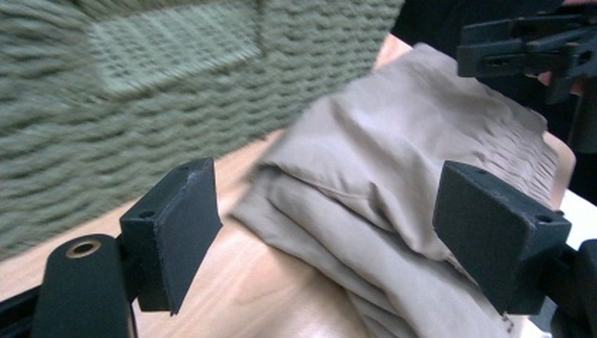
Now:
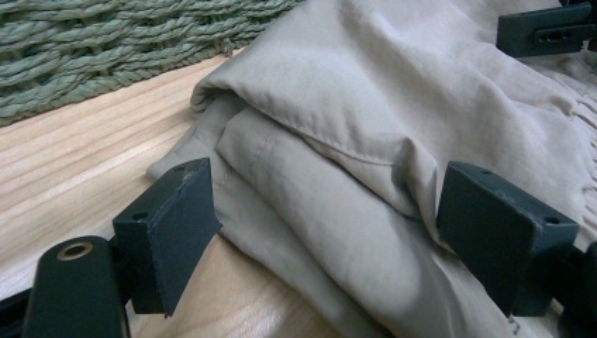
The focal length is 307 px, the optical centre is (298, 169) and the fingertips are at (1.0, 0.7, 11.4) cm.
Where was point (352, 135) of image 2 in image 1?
[342, 184]
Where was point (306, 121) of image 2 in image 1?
[317, 179]
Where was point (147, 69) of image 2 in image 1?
[220, 153]
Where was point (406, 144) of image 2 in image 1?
[372, 185]
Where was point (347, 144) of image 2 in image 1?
[340, 189]
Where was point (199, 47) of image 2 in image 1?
[248, 137]
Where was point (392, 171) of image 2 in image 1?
[368, 201]
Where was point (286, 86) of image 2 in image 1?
[305, 161]
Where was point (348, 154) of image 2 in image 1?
[341, 194]
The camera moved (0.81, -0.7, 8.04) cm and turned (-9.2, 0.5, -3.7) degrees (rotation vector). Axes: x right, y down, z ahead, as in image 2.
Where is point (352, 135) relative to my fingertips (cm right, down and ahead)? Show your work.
Match in image 1: (342, 184)
Lens distortion: small, but there's too little parallax to triangulate reliably
Depth by eye ≈ 9.5 cm
Right of the camera = (x - centre x) · depth / focal length = (352 - 298) · 9.5 / 307 = 1.7 cm
Down from the camera = (y - centre y) · depth / focal length = (135 - 169) · 9.5 / 307 = -1.1 cm
Offset = (right, down, depth) - fingertips = (1.7, -1.1, 9.5) - (1.0, 0.7, 11.4) = (0.7, -1.8, -1.9) cm
Between the fingers? no
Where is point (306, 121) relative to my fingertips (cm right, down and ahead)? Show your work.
Match in image 1: (317, 179)
Lens distortion: small, but there's too little parallax to triangulate reliably
Depth by eye ≈ 9.5 cm
Right of the camera = (x - centre x) · depth / focal length = (306 - 298) · 9.5 / 307 = 0.2 cm
Down from the camera = (y - centre y) · depth / focal length = (121 - 169) · 9.5 / 307 = -1.5 cm
Offset = (right, down, depth) - fingertips = (0.2, -1.5, 9.5) - (1.0, 0.7, 11.4) = (-0.8, -2.2, -1.9) cm
Between the fingers? no
